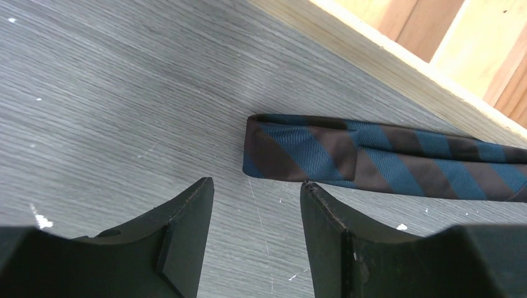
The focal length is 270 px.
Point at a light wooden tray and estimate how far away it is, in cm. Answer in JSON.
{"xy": [319, 18], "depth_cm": 15.0}
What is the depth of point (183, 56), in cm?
17.5
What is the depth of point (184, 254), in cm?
9.7
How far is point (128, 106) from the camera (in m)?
0.176
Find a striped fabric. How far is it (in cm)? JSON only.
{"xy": [346, 153], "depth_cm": 17.9}
